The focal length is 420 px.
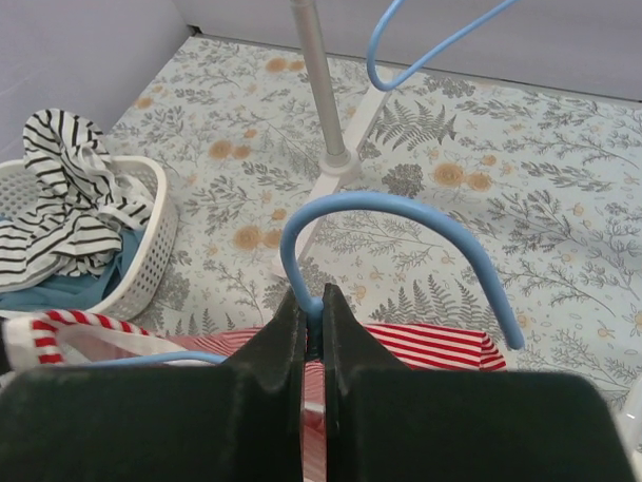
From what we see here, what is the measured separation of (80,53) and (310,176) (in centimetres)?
47.4

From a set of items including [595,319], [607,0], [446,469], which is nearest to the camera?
[446,469]

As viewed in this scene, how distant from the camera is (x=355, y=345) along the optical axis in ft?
0.296

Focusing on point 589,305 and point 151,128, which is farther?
point 151,128

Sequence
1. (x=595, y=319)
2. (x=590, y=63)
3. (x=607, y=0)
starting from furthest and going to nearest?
(x=590, y=63) → (x=607, y=0) → (x=595, y=319)

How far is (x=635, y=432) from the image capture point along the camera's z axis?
30.0 cm

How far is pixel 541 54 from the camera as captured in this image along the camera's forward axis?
58.7 centimetres

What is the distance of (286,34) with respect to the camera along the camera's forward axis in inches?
30.26

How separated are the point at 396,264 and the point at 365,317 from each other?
0.079 metres

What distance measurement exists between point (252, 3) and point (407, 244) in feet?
1.766

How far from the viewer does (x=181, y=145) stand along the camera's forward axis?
0.699 m

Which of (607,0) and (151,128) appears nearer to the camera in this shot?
(607,0)

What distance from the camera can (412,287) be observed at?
497 millimetres

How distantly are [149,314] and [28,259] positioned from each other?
0.596ft

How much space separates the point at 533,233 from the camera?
49.8 cm

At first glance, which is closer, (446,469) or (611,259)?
(446,469)

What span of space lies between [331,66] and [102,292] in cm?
51.0

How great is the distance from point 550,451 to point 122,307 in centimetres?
55.0

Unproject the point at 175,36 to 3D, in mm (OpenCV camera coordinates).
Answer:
(-308, -433, 870)

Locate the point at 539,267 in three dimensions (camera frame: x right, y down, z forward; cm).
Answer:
(25.3, 3.1, 47.7)

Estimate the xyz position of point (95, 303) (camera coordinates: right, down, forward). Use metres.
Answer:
(-0.289, 0.080, 0.527)

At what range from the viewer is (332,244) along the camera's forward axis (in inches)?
21.56

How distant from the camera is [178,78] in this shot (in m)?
0.791
